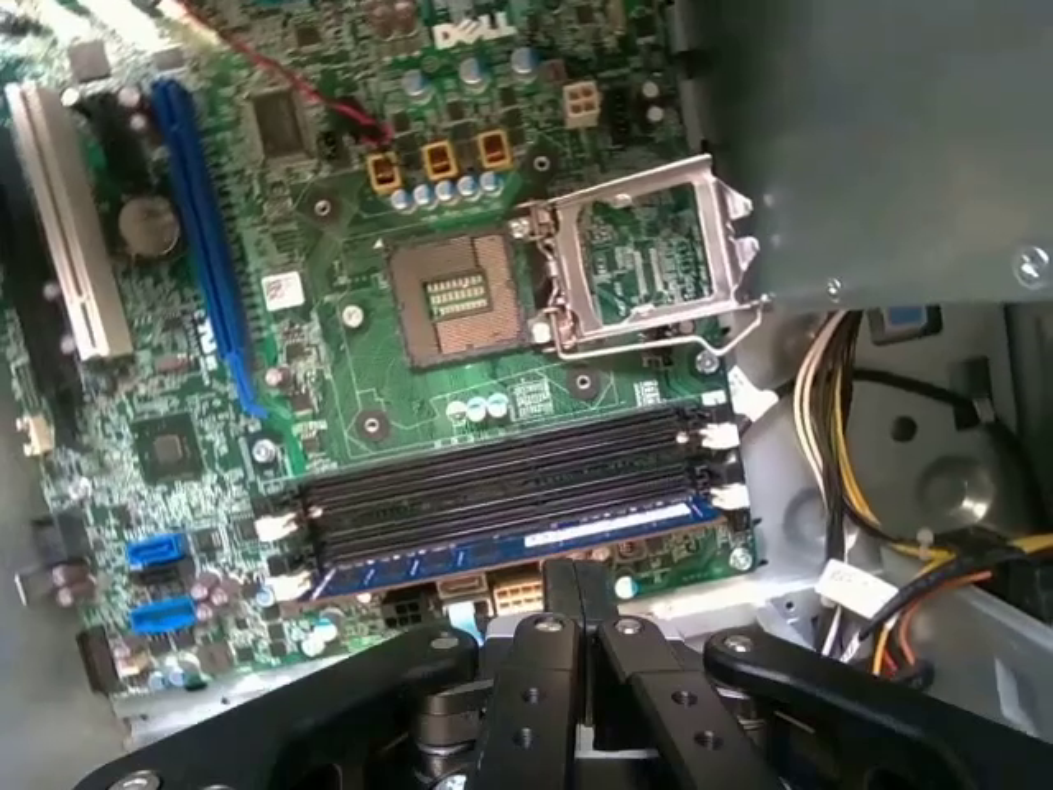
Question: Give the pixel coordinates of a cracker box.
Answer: I don't see the cracker box anywhere in the frame.

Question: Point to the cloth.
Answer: I can't see the cloth here.

Question: At which pixel can you see the green motherboard, and how far away, in inches?
Answer: (346, 412), 8.8 inches

Question: Locate the ram with one point.
Answer: (494, 552)

